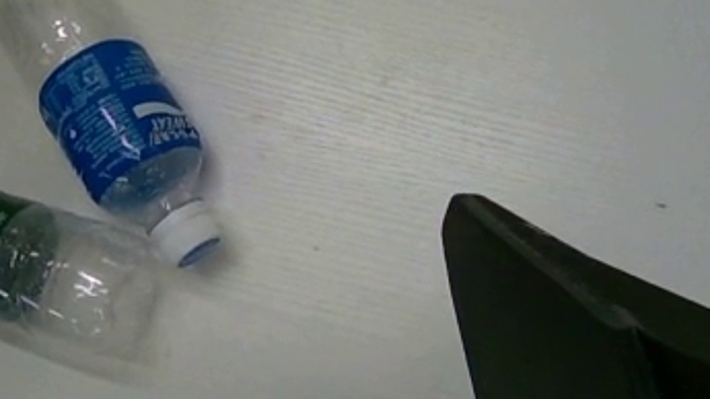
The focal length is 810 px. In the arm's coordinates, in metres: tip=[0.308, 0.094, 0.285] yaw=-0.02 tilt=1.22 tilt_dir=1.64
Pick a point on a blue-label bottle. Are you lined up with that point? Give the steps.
Blue-label bottle: at (108, 112)
Where the gripper would land if lowered straight down: (351, 324)
Gap right in the picture ≈ -0.107 m
Gap up in the picture ≈ 0.097 m
Picture right, in the arm's axes = (cos(yaw), sin(yaw)) = (cos(-0.02), sin(-0.02)) = (1.000, -0.020)
Picture up, in the arm's axes = (-sin(yaw), cos(yaw)) = (0.020, 1.000)
Move = gap right × picture right + gap up × picture up = -0.107 × (1.000, -0.020) + 0.097 × (0.020, 1.000) = (-0.105, 0.099) m
New position = tip + move = (0.308, 0.094) + (-0.105, 0.099) = (0.203, 0.193) m
Distance to move = √((-0.105)² + 0.099²) = 0.144 m
Lined up (within 0.02 m)? 0.144 ≥ 0.02, so no
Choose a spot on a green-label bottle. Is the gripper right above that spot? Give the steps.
Green-label bottle: at (19, 260)
Where the gripper would land if lowered straight down: (351, 324)
Gap right in the picture ≈ -0.151 m
Gap up in the picture ≈ 0.027 m
Picture right, in the arm's axes = (cos(yaw), sin(yaw)) = (cos(-0.02), sin(-0.02)) = (1.000, -0.020)
Picture up, in the arm's axes = (-sin(yaw), cos(yaw)) = (0.020, 1.000)
Move = gap right × picture right + gap up × picture up = -0.151 × (1.000, -0.020) + 0.027 × (0.020, 1.000) = (-0.150, 0.030) m
New position = tip + move = (0.308, 0.094) + (-0.150, 0.030) = (0.158, 0.124) m
Distance to move = √((-0.150)² + 0.030²) = 0.153 m
Lined up (within 0.02 m)? 0.153 ≥ 0.02, so no
